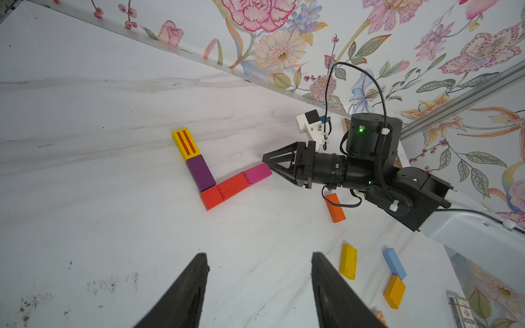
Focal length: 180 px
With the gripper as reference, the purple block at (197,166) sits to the left.
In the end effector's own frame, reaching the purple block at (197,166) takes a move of 4.4in left, 2.8in down and 8.9in forward.
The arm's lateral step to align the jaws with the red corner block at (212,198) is 3.2in left.
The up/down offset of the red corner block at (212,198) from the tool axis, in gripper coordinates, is 4.3in down.
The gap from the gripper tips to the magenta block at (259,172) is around 11.2in.
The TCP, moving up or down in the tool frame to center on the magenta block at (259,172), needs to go 4.1in down.
